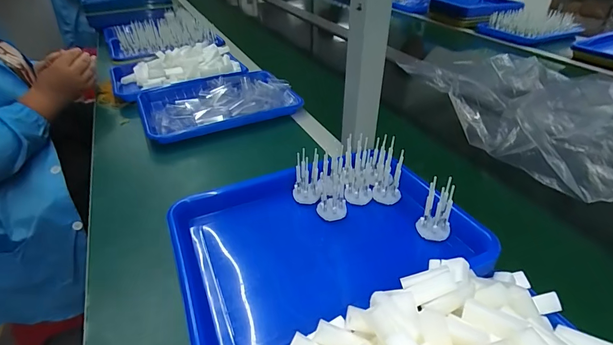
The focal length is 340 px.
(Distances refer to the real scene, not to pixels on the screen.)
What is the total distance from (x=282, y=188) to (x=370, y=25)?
0.843ft

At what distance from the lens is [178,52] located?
100.3cm

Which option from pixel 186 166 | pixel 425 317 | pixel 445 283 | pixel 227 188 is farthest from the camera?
pixel 186 166

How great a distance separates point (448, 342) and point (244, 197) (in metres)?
0.305

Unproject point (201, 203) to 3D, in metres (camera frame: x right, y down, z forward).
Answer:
(-0.139, 0.040, 0.454)

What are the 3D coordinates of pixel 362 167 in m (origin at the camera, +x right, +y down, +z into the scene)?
(0.082, -0.008, 0.505)

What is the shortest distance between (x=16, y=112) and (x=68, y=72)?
0.156 m

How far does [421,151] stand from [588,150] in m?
0.351

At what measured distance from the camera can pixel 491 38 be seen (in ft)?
4.689

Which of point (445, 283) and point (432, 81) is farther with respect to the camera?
point (432, 81)

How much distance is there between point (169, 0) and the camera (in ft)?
4.874

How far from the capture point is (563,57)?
117.2cm

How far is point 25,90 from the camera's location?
2.601ft

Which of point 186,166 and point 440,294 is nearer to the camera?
point 440,294

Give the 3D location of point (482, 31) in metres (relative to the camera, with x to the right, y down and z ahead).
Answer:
(0.726, -0.579, 1.416)

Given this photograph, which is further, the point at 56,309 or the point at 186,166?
the point at 56,309

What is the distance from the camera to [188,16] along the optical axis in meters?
1.444

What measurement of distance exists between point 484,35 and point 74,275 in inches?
65.81

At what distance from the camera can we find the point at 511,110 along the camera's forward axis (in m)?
0.677

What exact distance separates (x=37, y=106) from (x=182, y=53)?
1.259 feet

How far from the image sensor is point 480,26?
1.419 meters

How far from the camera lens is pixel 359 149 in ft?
1.607

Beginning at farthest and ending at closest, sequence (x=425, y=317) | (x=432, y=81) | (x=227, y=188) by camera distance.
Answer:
(x=432, y=81)
(x=227, y=188)
(x=425, y=317)
